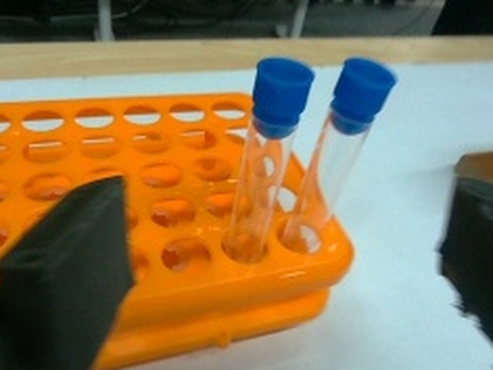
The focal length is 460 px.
Looking at the picture, what's the actual width of the blue cap at pixel 283,84 in m?
Around 0.015 meters.

What distance separates the blue cap at pixel 283,84 from the camera in m?
Around 0.122 meters.

Longest visible extent of the blue cap at pixel 283,84 in m?
Around 0.022 meters.

Depth reading at the blue-capped tube at pixel 366,82 in m?
Around 0.129 meters.

